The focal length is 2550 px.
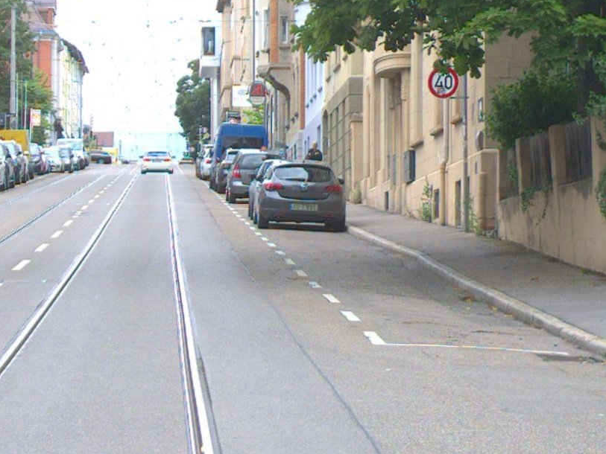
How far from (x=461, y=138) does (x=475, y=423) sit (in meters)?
35.4

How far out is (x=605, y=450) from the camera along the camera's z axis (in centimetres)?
1427

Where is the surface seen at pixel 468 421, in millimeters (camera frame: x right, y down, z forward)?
(1014, 1190, 15750)

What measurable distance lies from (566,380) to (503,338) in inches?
191

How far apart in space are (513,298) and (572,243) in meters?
6.14

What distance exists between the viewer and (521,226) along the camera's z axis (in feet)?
136

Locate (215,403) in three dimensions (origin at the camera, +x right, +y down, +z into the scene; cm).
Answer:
(-58, 117, 1692)

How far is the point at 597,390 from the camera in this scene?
60.9 feet

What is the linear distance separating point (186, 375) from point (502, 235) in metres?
24.3

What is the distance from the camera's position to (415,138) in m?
59.5

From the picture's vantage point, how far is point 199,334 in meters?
23.2

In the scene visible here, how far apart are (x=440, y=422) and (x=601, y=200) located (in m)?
18.0

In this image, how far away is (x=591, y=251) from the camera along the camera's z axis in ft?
113

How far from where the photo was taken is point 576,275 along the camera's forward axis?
32.1m

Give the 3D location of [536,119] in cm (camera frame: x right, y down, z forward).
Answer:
(359, -165, 3949)

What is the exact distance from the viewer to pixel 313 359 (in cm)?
2066

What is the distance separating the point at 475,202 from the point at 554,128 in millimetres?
8610

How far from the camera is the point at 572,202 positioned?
35788 mm
